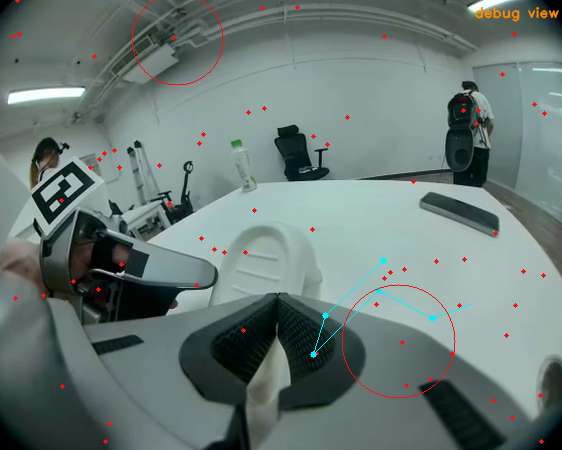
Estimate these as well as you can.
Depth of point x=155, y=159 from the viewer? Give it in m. Approximately 2.41 m
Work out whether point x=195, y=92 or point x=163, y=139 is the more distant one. Point x=163, y=139
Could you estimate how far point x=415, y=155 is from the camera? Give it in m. Approximately 2.22 m
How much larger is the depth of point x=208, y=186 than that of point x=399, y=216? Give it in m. Approximately 2.47 m
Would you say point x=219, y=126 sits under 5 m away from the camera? Yes
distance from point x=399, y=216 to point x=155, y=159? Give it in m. Approximately 3.77 m
